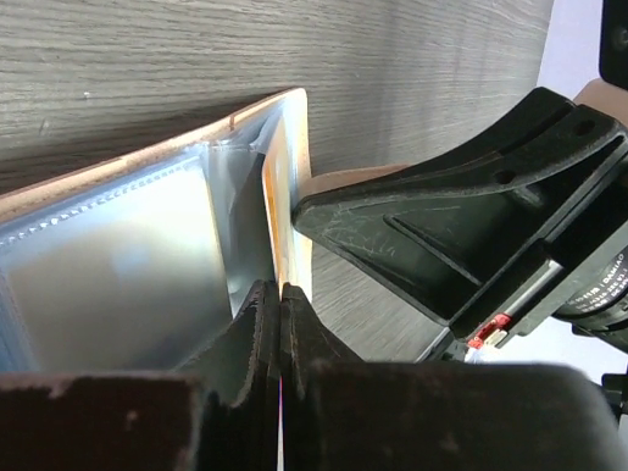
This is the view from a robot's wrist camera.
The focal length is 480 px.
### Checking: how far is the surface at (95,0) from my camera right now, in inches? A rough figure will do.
Its depth is about 4 inches.

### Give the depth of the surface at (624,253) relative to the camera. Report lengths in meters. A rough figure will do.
0.20 meters from the camera.

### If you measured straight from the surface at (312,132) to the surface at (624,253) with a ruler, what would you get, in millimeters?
About 138 millimeters apart.

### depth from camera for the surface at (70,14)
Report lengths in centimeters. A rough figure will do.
It's about 11 centimeters away.

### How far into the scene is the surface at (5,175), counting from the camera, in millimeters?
104 millimeters.

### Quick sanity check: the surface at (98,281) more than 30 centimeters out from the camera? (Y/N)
N

